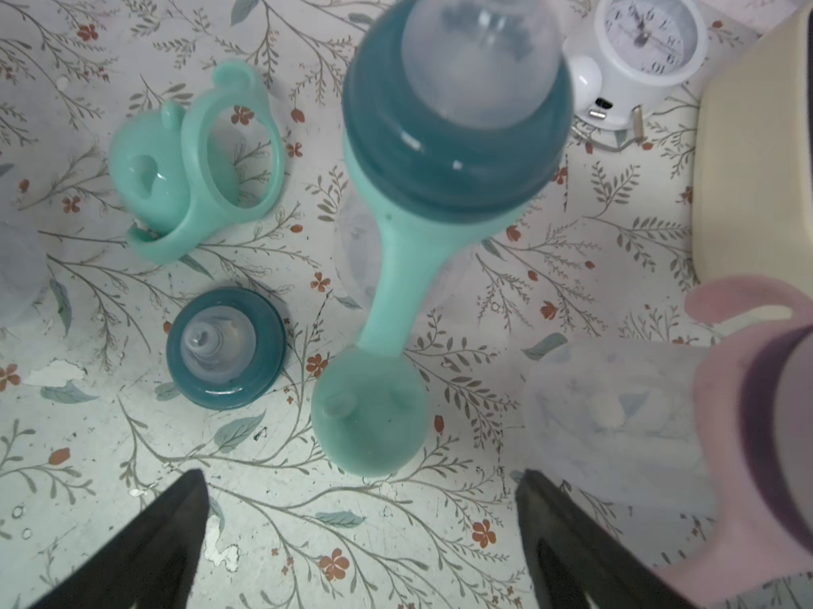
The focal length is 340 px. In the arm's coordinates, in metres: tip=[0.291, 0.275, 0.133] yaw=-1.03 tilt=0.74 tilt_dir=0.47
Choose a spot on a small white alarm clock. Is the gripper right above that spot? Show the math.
Small white alarm clock: pixel (636, 45)
Spot straight below the gripper: (355, 454)
Gap right in the image: about 0.198 m
Gap up in the image: about 0.256 m
Image right, in the arm's axes = (cos(yaw), sin(yaw)) = (cos(-1.03), sin(-1.03)) = (0.515, -0.857)
Image up, in the arm's axes = (-sin(yaw), cos(yaw)) = (0.857, 0.515)
Move = gap right * image right + gap up * image up = 0.198 * (0.515, -0.857) + 0.256 * (0.857, 0.515) = (0.321, -0.038) m
New position = tip + move = (0.291, 0.275) + (0.321, -0.038) = (0.612, 0.237) m
Length of the move = sqrt(0.321^2 + (-0.038)^2) = 0.323 m
Lined up (within 0.02 m)? 0.323 >= 0.02, so no
